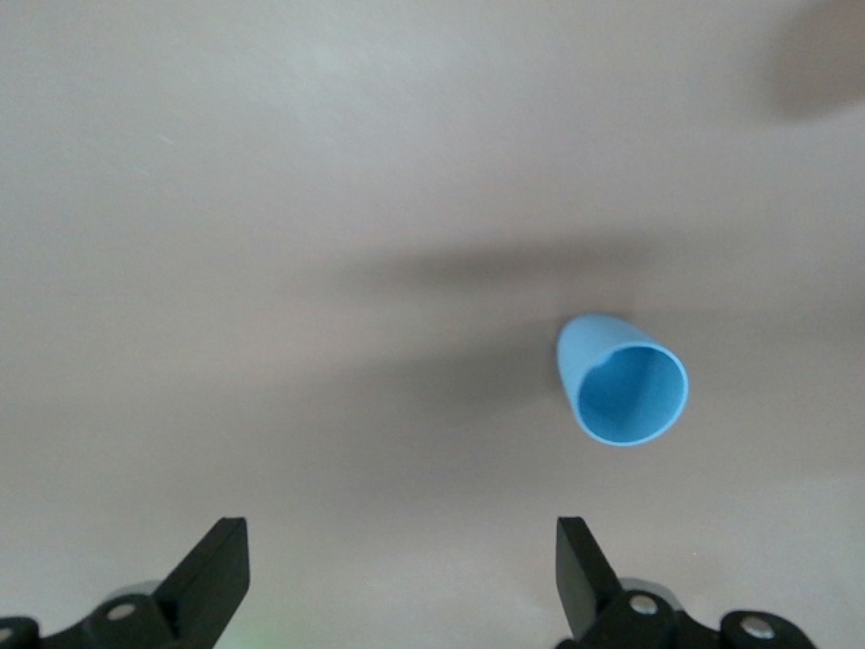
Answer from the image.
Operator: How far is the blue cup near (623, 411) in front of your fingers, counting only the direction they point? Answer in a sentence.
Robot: The gripper's remaining advance to be level with the blue cup near (623, 411) is 24.5 centimeters.
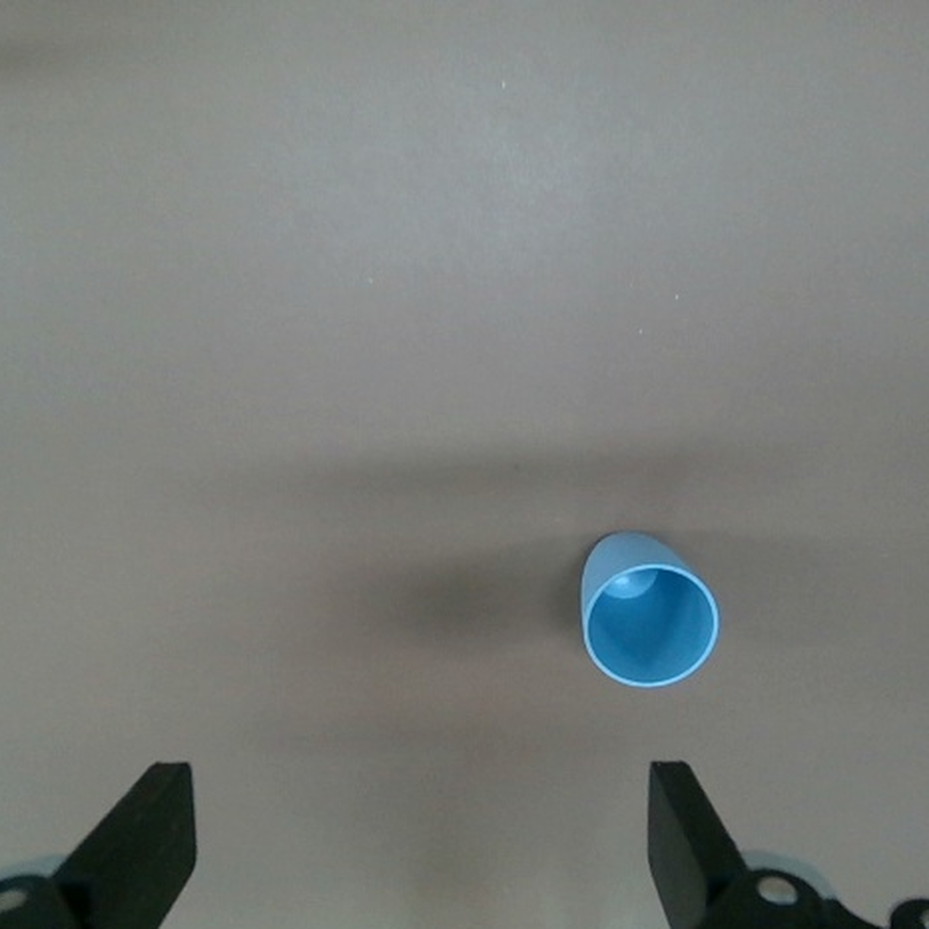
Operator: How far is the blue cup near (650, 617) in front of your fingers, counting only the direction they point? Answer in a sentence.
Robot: The gripper's remaining advance to be level with the blue cup near (650, 617) is 35.8 centimeters.
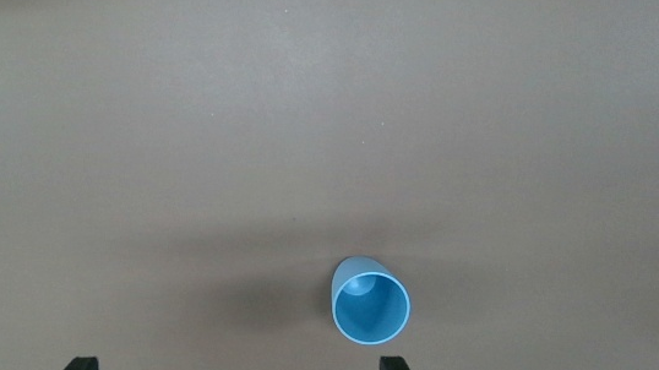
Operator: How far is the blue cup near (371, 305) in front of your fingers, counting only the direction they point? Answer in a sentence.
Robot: The gripper's remaining advance to be level with the blue cup near (371, 305) is 38.6 centimeters.
